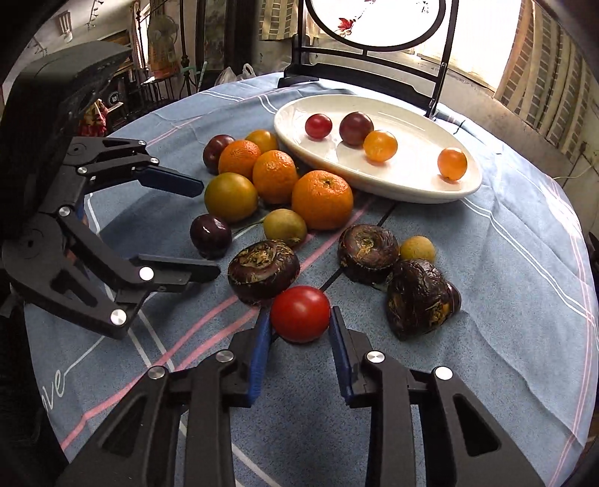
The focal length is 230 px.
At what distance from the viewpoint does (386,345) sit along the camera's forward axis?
12.0cm

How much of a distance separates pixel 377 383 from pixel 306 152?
16.8 cm

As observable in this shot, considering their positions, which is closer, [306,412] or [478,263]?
[306,412]

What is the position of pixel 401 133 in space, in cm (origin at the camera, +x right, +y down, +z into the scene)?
(14.8, -17.8, 28.1)

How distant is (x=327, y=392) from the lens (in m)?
0.103

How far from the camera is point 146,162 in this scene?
0.435ft

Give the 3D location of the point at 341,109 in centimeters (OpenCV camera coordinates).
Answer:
(6.2, -22.3, 29.8)

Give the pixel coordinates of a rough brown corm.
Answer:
(263,270)

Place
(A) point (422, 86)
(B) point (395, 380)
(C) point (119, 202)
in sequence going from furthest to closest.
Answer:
(A) point (422, 86) > (C) point (119, 202) > (B) point (395, 380)

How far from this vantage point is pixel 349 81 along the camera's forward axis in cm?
40.1

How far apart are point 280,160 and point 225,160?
0.049 m

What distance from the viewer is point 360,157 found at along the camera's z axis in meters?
0.226

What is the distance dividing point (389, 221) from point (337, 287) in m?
0.078

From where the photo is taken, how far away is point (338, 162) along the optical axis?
21.7 centimetres

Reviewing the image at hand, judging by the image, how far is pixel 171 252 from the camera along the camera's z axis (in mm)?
150

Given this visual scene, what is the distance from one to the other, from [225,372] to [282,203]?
139 mm

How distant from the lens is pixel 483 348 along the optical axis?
112mm

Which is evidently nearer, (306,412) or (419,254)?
(306,412)
